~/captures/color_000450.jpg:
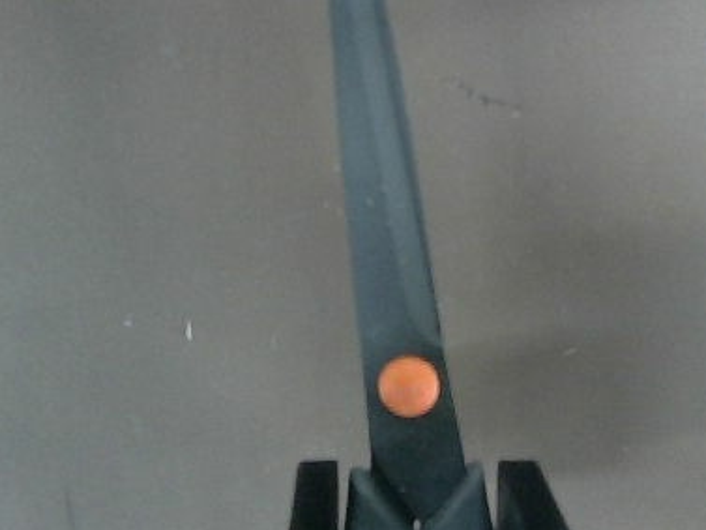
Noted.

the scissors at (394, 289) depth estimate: 144 millimeters
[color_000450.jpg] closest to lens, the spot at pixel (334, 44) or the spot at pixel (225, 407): the spot at pixel (334, 44)
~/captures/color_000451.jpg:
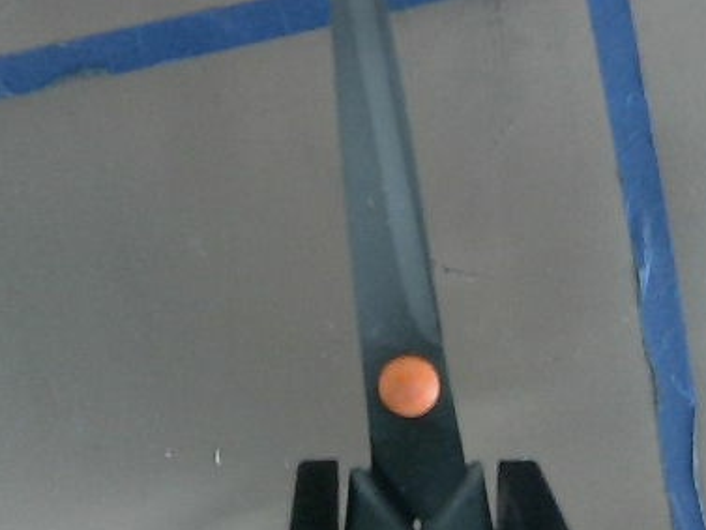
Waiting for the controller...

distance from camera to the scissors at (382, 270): 144 millimeters
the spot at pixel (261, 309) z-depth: 227 millimeters
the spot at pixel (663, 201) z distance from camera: 223 millimeters
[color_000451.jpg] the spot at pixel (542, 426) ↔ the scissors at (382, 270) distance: 109 millimeters
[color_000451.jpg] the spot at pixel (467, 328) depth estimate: 228 millimeters
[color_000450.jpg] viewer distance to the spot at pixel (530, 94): 178 millimeters
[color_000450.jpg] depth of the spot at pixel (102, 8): 177 millimeters
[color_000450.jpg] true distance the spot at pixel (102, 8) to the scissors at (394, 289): 88 millimeters
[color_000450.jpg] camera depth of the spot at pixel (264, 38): 177 millimeters
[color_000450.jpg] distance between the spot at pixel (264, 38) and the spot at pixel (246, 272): 49 millimeters
